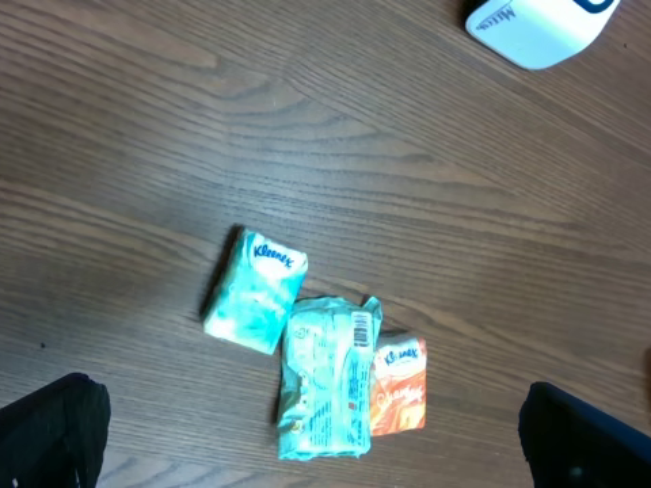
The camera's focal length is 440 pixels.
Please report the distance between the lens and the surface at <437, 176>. 37.1 centimetres
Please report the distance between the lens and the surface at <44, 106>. 26.2 centimetres
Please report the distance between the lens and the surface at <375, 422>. 33.9 centimetres
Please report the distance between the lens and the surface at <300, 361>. 32.0 centimetres
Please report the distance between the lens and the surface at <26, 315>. 27.0 centimetres
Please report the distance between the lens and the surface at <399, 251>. 36.5 centimetres
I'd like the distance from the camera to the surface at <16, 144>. 25.9 centimetres
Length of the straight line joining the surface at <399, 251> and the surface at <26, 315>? 27.1 centimetres
